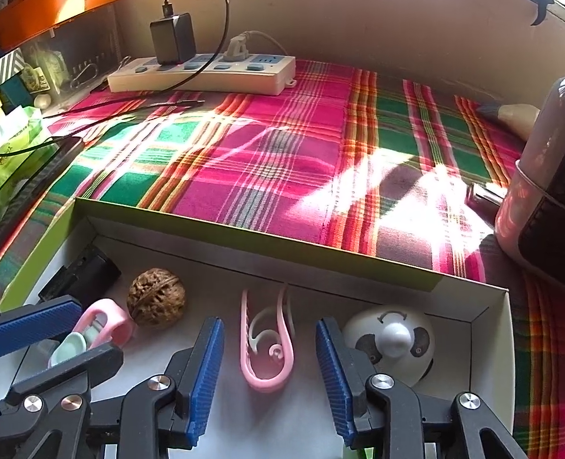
Question: In this picture, how far from the camera is the pink hook at pixel column 267, row 347?
(1) 11.7 cm
(2) 3.9 cm
(3) 6.7 cm
(4) 2.2 cm
Answer: 1

Question: Of the point at column 445, row 27 and the point at column 243, row 389, which one is farther from the camera?
(1) the point at column 243, row 389
(2) the point at column 445, row 27
Answer: 2

Question: Which has the larger distance to the camera, the point at column 379, row 7 or the point at column 333, row 160?
(1) the point at column 333, row 160
(2) the point at column 379, row 7
Answer: 2

Question: At what distance from the camera does the point at column 230, row 77 appear?
(1) 14.4 cm
(2) 29.2 cm
(3) 7.1 cm
(4) 3.5 cm
Answer: 2

Question: How far is the point at column 156, row 67 from where the picture was taken?
(1) 32.5 cm
(2) 16.8 cm
Answer: 1

Question: depth of the point at column 443, row 158
(1) 109.0 cm
(2) 10.8 cm
(3) 50.5 cm
(4) 23.4 cm
Answer: 4

Question: Quick check: how far is the pink hook at pixel column 267, row 347 from the point at column 156, row 67?
(1) 130.2 cm
(2) 19.7 cm
(3) 36.9 cm
(4) 69.3 cm
Answer: 3

